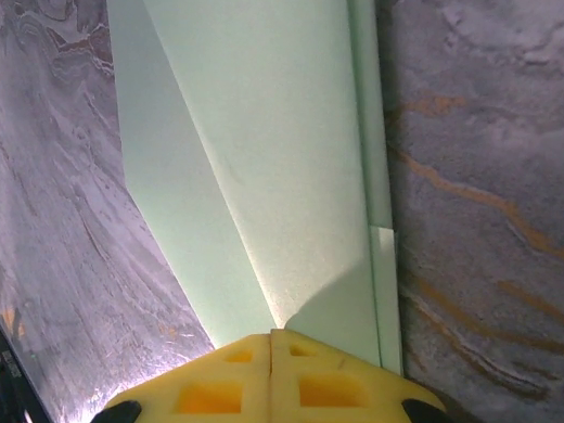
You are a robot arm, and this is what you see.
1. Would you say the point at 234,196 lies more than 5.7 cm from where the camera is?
Yes
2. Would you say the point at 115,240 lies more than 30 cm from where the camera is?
No
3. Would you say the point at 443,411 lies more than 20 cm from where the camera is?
No
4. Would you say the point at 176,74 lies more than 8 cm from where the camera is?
Yes
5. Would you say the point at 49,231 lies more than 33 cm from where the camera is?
No
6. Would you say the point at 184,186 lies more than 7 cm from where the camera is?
Yes
